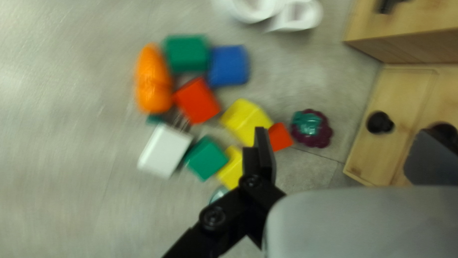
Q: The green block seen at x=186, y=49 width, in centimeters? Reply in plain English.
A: The breadth of the green block seen at x=186, y=49 is about 4.4 cm.
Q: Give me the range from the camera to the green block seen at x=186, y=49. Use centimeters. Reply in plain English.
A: Looking through the camera, the green block seen at x=186, y=49 is about 24.9 cm away.
